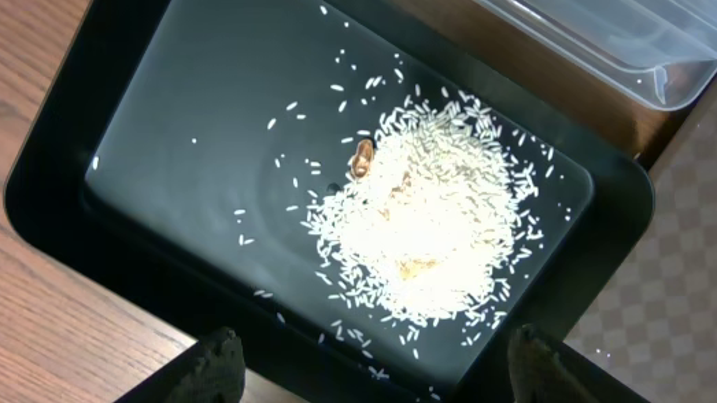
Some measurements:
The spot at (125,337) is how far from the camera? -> 27.4cm
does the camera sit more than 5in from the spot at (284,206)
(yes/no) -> yes
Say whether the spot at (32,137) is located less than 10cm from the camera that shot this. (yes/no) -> no
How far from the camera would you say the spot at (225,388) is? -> 8.9cm
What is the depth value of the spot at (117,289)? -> 22.3cm
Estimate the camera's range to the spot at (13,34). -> 24.3cm
